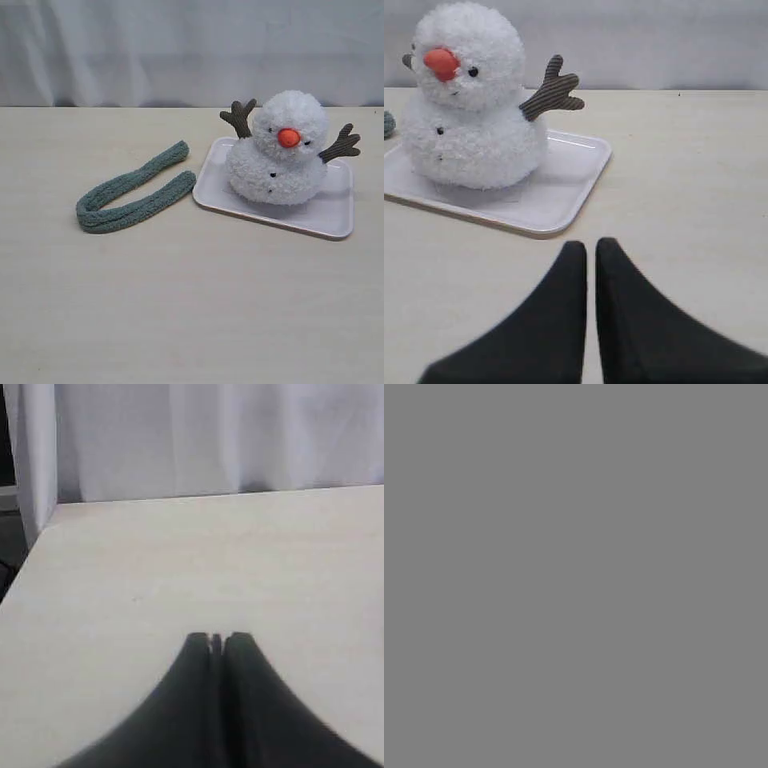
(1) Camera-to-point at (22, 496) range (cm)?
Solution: It's 67.1 centimetres away.
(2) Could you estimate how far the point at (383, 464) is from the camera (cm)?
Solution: Roughly 67.5 centimetres.
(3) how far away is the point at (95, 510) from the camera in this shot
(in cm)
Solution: Looks like 67.1 centimetres.
